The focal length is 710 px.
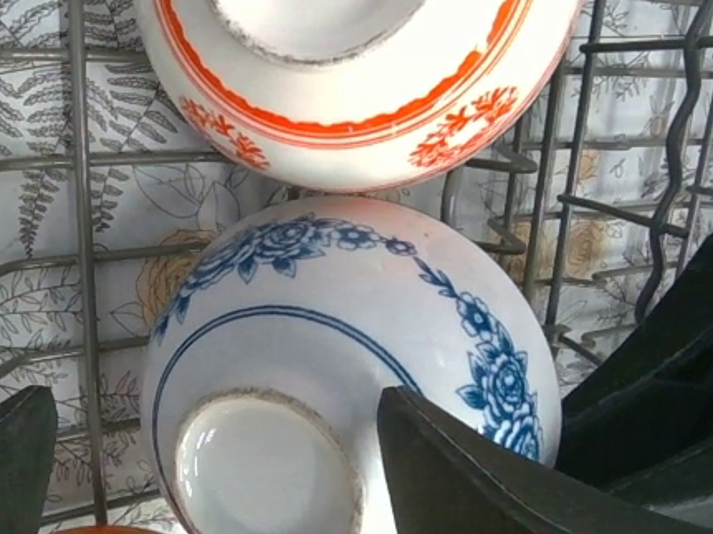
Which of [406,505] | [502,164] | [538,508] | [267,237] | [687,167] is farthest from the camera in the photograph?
[687,167]

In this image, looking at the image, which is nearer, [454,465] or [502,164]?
[454,465]

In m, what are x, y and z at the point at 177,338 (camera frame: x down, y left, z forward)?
(0.017, 0.044, 0.170)

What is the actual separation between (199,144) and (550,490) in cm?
16.0

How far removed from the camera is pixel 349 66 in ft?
0.47

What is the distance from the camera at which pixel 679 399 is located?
209 mm

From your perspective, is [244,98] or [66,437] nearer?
[244,98]

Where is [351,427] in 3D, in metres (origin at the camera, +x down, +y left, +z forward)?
(0.034, 0.001, 0.153)

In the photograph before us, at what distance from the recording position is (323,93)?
149 millimetres

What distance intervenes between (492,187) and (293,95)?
0.16m

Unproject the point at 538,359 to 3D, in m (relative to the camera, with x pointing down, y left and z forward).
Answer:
(0.023, -0.043, 0.181)

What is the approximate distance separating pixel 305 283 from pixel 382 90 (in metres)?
0.04

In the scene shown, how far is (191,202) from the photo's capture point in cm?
22.1

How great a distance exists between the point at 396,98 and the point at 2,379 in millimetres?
140

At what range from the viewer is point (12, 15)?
0.18 m

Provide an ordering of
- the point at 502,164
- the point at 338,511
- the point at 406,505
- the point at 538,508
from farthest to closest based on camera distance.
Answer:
the point at 502,164
the point at 338,511
the point at 406,505
the point at 538,508

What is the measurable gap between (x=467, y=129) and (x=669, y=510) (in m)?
0.10

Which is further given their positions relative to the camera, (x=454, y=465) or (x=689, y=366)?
(x=689, y=366)

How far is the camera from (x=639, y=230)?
369mm

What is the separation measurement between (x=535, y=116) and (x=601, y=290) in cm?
9.8

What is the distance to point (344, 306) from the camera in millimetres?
161

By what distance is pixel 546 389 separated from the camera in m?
0.18

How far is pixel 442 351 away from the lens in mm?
161
